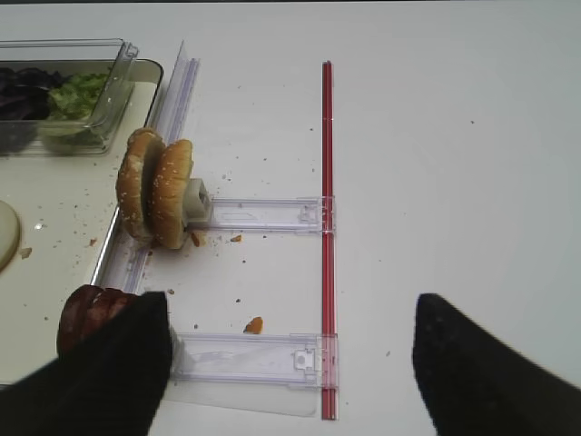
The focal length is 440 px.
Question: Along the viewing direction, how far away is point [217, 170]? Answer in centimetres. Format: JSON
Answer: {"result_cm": 42.5}

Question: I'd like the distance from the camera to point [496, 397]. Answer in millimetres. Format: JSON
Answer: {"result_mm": 76}

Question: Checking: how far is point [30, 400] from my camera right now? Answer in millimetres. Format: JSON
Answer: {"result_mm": 70}

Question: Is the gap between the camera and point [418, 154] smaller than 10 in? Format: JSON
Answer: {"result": false}

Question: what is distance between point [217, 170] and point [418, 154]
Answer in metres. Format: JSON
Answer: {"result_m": 0.195}

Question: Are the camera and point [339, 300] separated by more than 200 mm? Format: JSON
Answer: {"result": true}

